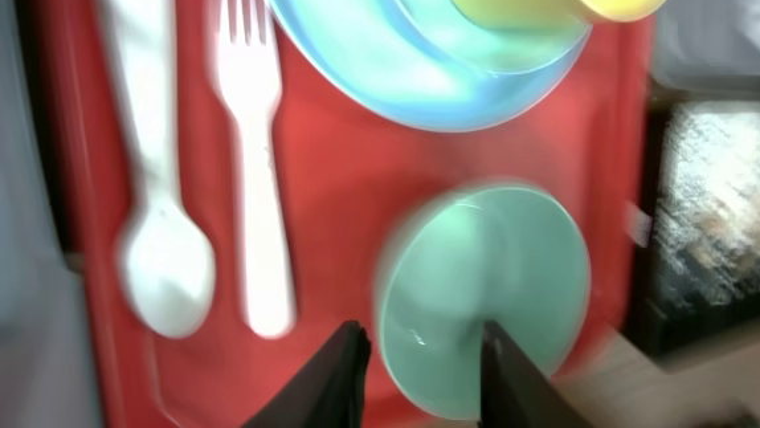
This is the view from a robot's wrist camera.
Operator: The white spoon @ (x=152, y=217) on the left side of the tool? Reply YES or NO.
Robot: YES.
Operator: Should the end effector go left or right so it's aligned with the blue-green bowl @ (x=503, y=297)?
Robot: right
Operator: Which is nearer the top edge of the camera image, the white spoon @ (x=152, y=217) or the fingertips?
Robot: The white spoon @ (x=152, y=217).
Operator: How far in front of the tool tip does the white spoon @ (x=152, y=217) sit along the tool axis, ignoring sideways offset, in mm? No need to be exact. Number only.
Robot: 85
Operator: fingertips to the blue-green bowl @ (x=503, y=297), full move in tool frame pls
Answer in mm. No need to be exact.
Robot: right by 47, down by 96, forward by 130
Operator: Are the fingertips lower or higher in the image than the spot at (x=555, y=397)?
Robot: Higher.
